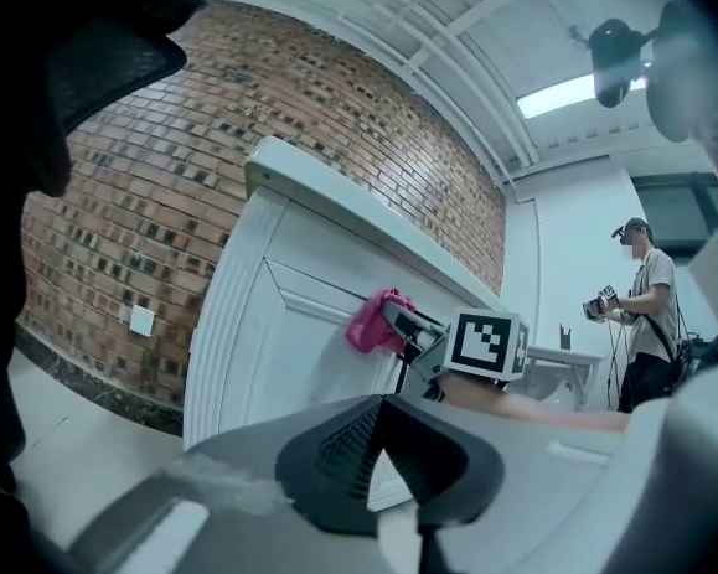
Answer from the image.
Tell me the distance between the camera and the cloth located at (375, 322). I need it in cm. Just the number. 28.7
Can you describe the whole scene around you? You are in a room with a brick wall, white walls and a white ceiling with a bright light. In front of you is a piece of white panelled furniture, with another gripper holding a pink cloth against it and a cube with a black-and-white marker attached near that gripper. On the right, a person in a cap, a light shirt and dark pants stands holding a device.
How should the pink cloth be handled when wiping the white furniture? Grip it firmly in a bunch and press it lightly and evenly against the surface as you wipe.
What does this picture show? It shows a wide-angle view past your gripper of a pink cloth being held against white furniture beside a brick wall, while someone stands in the background.
